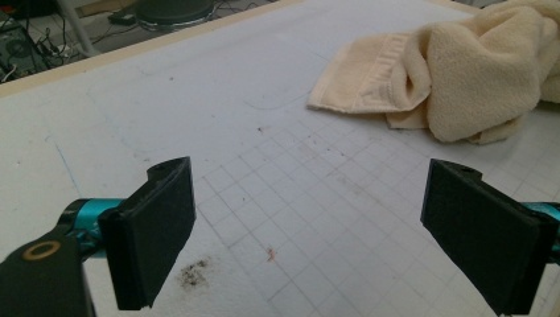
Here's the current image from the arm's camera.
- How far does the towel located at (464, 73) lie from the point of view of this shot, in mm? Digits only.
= 262
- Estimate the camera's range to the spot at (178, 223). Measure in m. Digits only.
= 0.084
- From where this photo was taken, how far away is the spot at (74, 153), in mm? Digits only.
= 274
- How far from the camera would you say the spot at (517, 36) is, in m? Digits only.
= 0.259
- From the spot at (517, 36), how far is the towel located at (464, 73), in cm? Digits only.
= 5.6
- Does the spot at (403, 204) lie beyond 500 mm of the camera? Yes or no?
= No
